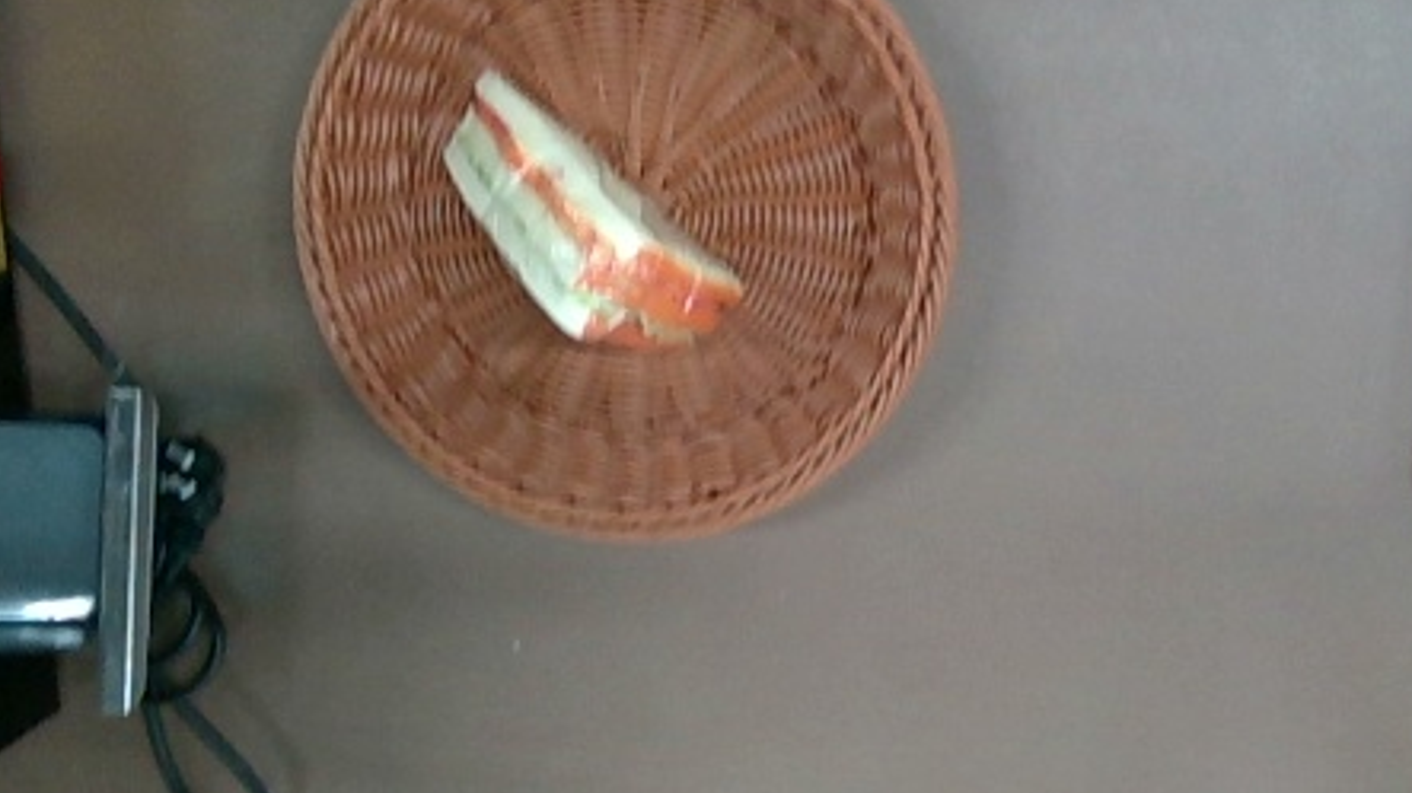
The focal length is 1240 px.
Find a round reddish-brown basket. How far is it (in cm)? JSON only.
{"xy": [674, 17], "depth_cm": 57.1}
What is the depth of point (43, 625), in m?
0.565
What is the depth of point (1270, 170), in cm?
59.7
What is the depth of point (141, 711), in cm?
65.1
